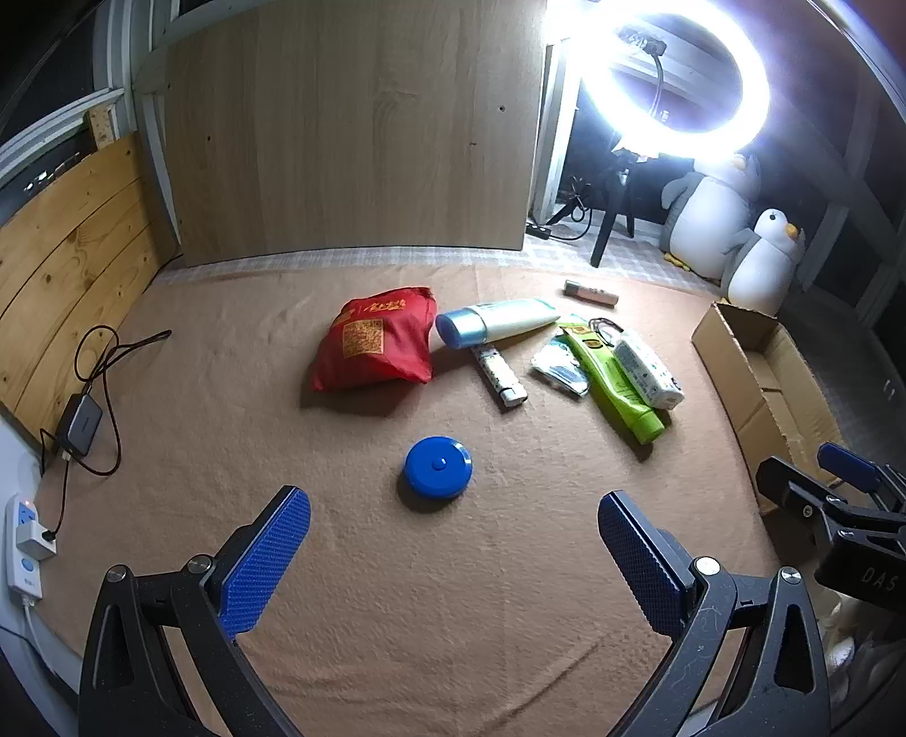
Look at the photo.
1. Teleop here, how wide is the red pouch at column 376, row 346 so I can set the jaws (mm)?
98 mm
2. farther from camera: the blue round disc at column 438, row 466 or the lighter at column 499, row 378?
the lighter
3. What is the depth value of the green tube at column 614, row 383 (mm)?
311 mm
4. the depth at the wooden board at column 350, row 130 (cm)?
35 cm
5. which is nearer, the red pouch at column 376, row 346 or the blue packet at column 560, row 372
the red pouch
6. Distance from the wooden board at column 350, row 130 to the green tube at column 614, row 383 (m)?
0.44 m
